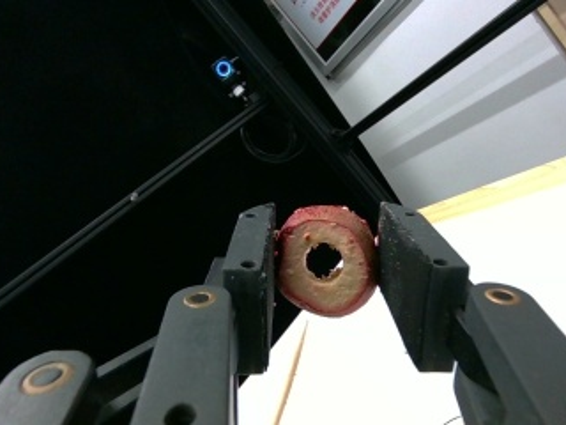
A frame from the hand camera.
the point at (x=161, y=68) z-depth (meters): 1.5
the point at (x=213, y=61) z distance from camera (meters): 1.6
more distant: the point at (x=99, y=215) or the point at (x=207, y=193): point at (x=207, y=193)
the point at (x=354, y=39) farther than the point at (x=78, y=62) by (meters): 0.4
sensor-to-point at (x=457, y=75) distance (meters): 1.6
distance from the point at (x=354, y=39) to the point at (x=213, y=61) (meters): 0.7
